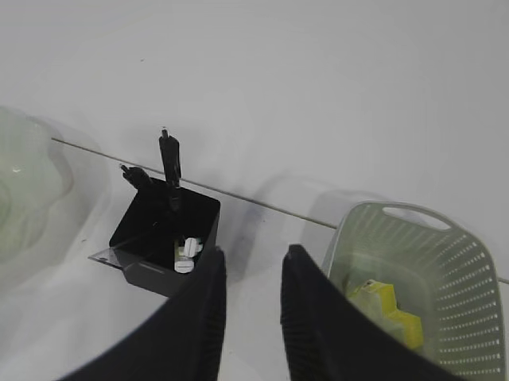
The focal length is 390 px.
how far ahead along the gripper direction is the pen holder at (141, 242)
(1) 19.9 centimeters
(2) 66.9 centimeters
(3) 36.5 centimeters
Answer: 1
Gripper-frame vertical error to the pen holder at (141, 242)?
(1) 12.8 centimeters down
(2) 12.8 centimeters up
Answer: 1
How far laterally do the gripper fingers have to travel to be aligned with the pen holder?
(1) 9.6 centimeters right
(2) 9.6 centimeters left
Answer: 2
